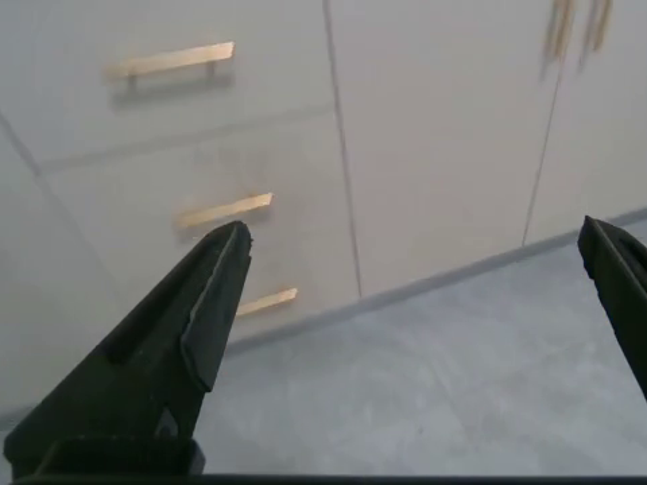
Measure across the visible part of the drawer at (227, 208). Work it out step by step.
Physical size ≈ 41.7 cm
Opposite edges: (88, 238), (343, 184)
Apparent size = √((343 − 88)² + (238 − 184)²) = 261 px
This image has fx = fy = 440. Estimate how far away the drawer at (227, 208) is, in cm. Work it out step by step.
Depth = focal length × physical size / apparent size = 440 × 41.7 / 261 = 70.3 cm
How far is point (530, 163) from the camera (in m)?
0.941
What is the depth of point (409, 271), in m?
1.042
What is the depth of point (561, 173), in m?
0.984
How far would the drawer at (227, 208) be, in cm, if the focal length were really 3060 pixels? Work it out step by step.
Depth = focal length × physical size / apparent size = 3060 × 41.7 / 261 = 488.9 cm
